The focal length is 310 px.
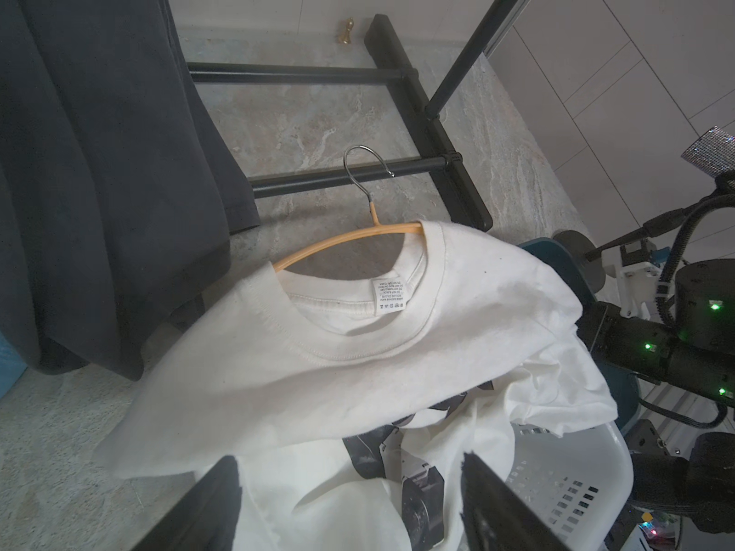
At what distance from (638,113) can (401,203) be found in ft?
1.53

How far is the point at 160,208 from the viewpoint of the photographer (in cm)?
24.2

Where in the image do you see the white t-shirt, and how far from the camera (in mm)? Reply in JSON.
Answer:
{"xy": [378, 363], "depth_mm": 222}

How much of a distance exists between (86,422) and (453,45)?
0.81 metres

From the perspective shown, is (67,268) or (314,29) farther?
(314,29)

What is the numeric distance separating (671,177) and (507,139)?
0.890ft

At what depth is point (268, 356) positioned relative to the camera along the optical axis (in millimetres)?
195

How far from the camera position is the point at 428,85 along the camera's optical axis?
1.896 feet

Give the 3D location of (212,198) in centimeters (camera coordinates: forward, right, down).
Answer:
(26.7, -13.7, -6.3)

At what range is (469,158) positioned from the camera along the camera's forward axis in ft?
1.79

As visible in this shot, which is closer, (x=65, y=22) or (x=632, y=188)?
(x=65, y=22)

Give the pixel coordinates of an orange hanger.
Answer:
[342, 238]

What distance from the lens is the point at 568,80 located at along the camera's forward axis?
634 mm

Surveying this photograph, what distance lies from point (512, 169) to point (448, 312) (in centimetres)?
42.5

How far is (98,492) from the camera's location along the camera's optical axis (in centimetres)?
21.9

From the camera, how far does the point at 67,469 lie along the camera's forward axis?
0.22 m

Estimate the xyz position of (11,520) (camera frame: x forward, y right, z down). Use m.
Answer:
(0.196, -0.250, 0.161)

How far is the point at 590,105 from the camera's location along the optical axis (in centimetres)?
61.7

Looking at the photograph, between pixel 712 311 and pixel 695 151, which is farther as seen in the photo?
pixel 695 151
